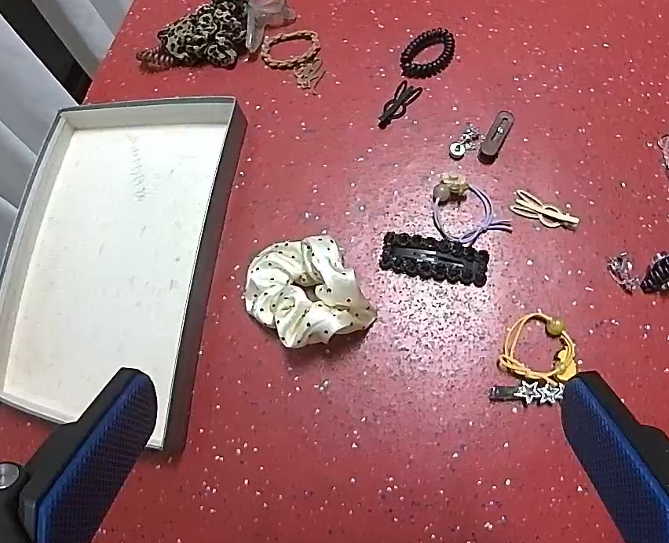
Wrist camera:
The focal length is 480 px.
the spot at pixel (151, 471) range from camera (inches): 13.4
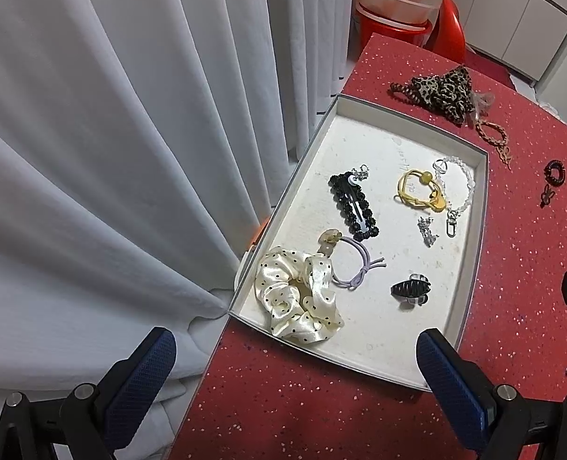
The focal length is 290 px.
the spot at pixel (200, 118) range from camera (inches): 14.2
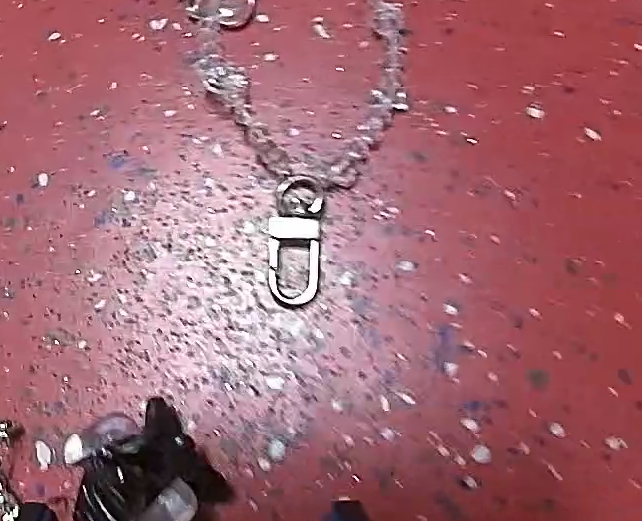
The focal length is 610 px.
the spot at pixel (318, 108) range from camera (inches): 6.3
